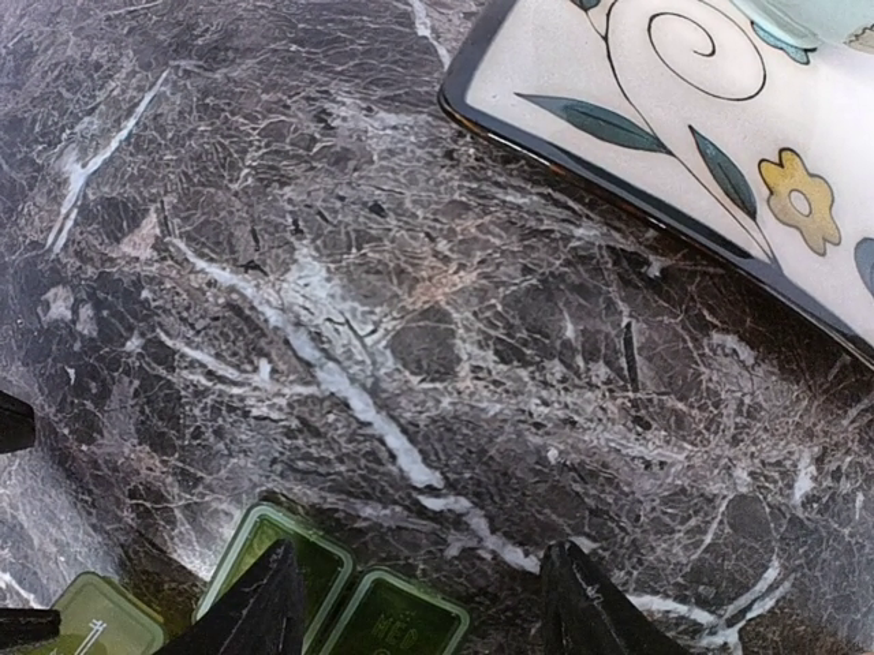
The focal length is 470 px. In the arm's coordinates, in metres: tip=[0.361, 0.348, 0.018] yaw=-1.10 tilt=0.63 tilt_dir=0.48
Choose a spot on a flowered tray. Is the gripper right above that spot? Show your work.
Flowered tray: at (732, 133)
Where the gripper would land: (425, 559)
Error right in the image ≈ 0.088 m
Error up in the image ≈ 0.107 m
Image right, in the arm's axes = (cos(yaw), sin(yaw)) = (cos(-1.10), sin(-1.10)) = (0.454, -0.891)
Image up, in the arm's axes = (-sin(yaw), cos(yaw)) = (0.891, 0.454)
Move = error right × image right + error up × image up = 0.088 × (0.454, -0.891) + 0.107 × (0.891, 0.454) = (0.135, -0.030) m
Target = tip + move = (0.361, 0.348) + (0.135, -0.030) = (0.496, 0.318) m
Distance to move = √(0.135² + (-0.030)²) = 0.138 m
Lined up (within 0.02 m)? 0.138 ≥ 0.02, so no
